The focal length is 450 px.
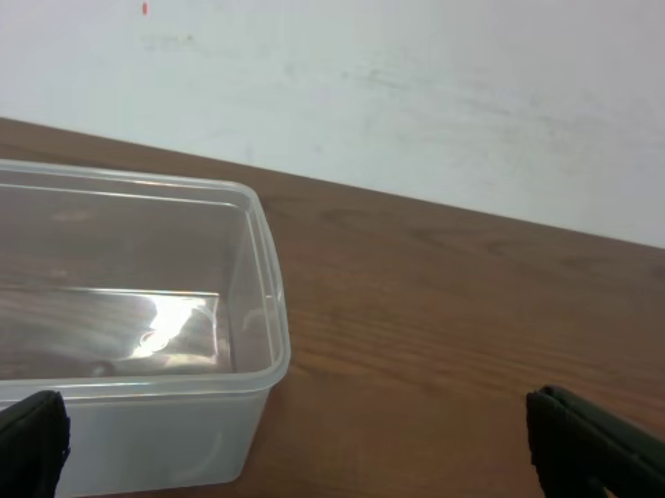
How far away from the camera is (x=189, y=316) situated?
1.132 ft

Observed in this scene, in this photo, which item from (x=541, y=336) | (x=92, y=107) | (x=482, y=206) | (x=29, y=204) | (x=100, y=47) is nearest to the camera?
(x=29, y=204)

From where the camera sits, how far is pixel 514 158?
597 mm

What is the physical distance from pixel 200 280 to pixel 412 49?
360 mm

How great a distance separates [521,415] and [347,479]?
0.499 feet

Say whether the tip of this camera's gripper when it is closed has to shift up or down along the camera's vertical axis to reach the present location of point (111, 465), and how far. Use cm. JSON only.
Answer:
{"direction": "down", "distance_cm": 7.0}

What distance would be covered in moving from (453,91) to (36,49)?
506 mm

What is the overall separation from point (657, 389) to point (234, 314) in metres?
0.372

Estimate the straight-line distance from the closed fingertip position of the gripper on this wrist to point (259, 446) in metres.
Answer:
0.196

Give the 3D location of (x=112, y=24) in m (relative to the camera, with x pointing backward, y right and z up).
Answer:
(-0.509, -0.256, 0.262)

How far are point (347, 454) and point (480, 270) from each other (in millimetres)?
297

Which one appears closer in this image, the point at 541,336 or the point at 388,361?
the point at 388,361

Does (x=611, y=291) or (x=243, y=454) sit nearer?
(x=243, y=454)

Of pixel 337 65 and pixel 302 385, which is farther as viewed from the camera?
pixel 337 65

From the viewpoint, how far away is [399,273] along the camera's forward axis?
1.534 feet

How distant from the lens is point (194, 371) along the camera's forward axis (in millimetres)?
303

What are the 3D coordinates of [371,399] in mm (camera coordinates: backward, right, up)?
(-319, 27, -106)

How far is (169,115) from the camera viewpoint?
1.850ft

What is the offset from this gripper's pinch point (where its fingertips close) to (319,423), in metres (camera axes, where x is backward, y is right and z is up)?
(-0.196, -0.004, -0.080)

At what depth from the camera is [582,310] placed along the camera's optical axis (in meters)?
0.487

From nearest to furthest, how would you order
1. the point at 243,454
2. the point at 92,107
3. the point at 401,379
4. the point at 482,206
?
the point at 243,454
the point at 401,379
the point at 92,107
the point at 482,206

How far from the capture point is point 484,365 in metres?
0.376

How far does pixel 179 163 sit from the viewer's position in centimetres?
56.6

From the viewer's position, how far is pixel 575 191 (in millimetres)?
625

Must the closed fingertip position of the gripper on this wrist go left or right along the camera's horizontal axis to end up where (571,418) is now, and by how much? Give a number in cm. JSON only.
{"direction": "right", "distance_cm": 4.9}

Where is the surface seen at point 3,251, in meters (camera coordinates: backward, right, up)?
(-0.308, -0.235, -0.002)

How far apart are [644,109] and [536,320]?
1.077 ft
